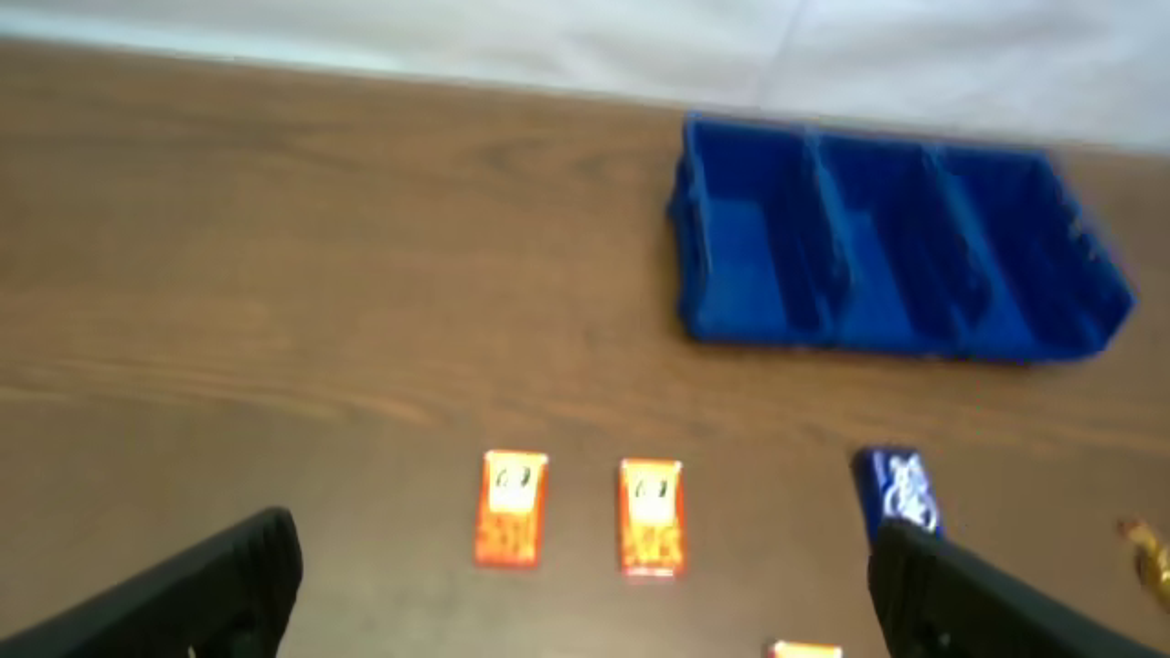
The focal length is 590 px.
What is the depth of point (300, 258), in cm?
43.9
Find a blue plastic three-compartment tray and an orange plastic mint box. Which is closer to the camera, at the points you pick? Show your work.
Blue plastic three-compartment tray: pixel (880, 245), depth ≈ 49.6 cm
Orange plastic mint box: pixel (509, 521), depth ≈ 34.4 cm
Compare the depths: 34.4 < 49.6
Closer: orange plastic mint box
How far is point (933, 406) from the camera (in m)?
0.421
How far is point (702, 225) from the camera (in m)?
0.387
